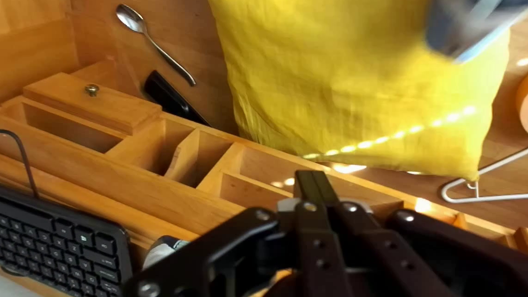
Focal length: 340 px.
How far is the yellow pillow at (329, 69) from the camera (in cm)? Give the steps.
True span ~ 40.2 cm
Edges: (225, 57), (496, 90)
Span in the image = sqrt((496 - 225)**2 + (90 - 57)**2) = 273 px
Distance from the camera = focal length * true span / span in the image = 340 * 40.2 / 273 = 50.1 cm
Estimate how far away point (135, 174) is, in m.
0.365
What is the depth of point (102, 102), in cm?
55.1
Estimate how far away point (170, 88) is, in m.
0.729
